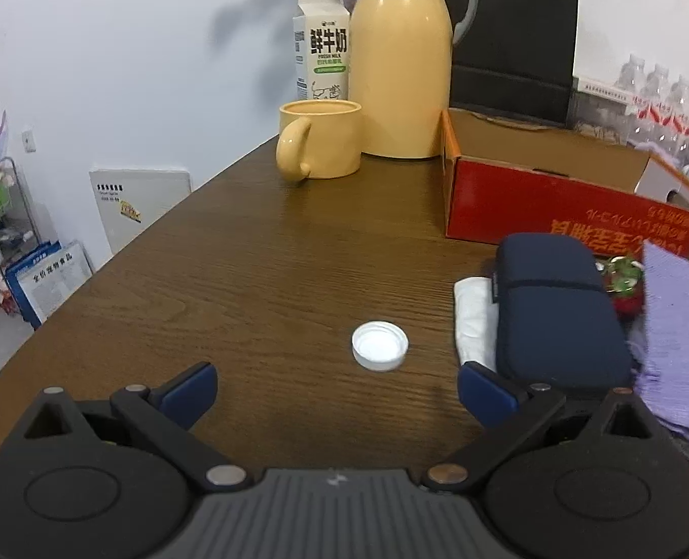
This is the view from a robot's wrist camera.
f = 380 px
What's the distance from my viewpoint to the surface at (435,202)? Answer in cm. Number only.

37

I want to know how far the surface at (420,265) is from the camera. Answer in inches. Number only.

11

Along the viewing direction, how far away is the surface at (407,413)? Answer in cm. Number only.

17

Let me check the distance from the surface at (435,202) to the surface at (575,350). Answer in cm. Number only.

24

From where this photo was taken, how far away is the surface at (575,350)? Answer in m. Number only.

0.15

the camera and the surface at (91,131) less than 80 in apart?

Yep

